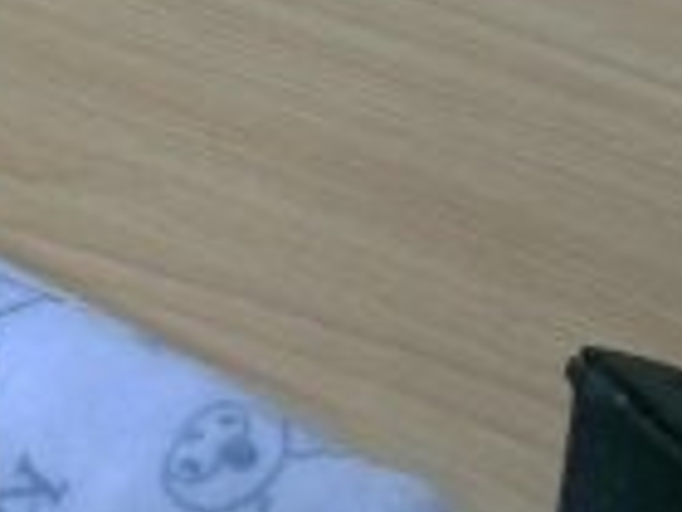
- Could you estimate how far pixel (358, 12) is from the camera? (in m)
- 0.255 meters
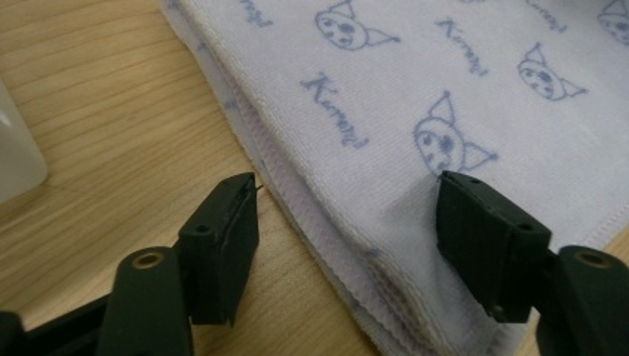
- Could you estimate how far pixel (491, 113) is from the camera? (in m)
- 0.099 meters
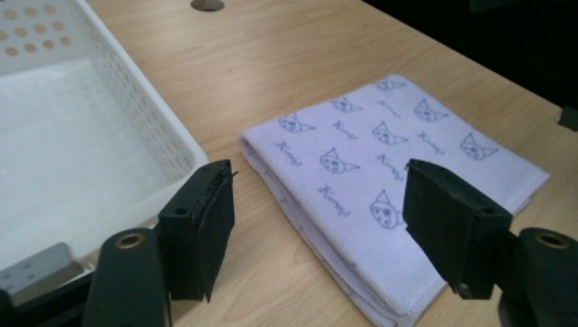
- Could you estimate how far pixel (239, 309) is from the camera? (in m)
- 0.180 meters
